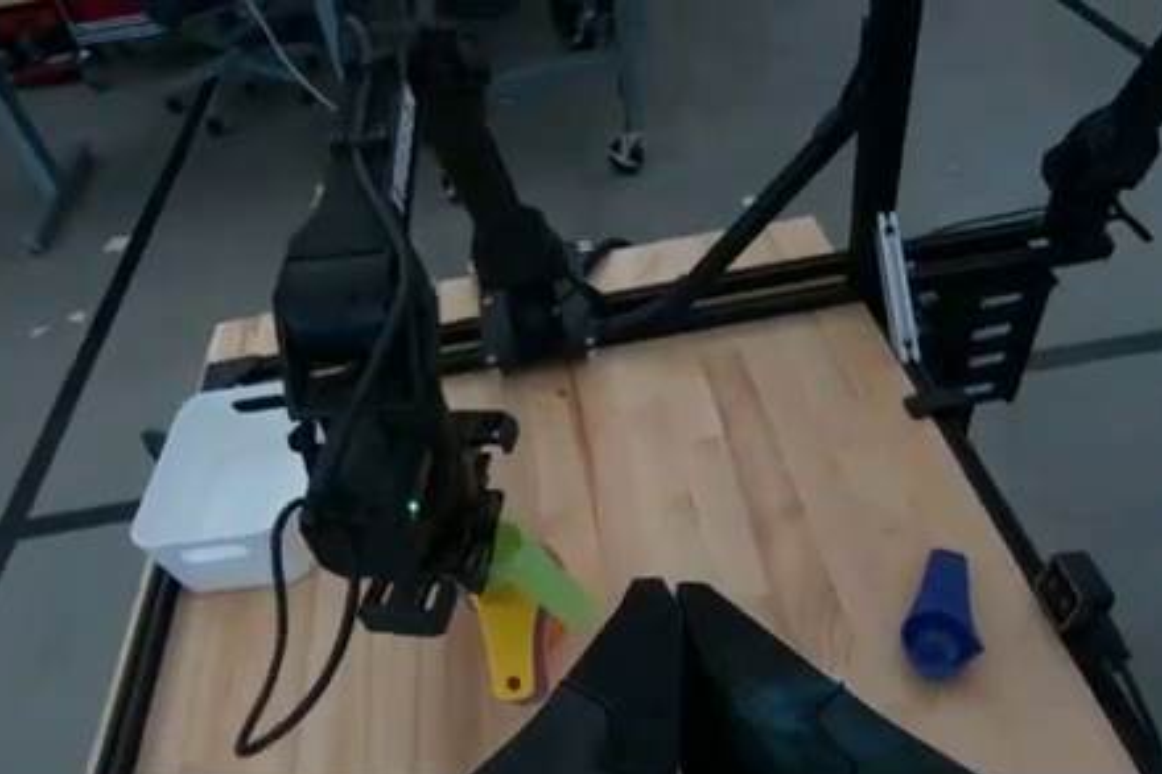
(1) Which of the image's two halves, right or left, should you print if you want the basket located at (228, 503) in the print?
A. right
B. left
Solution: B
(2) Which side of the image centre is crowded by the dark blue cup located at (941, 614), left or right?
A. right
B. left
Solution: A
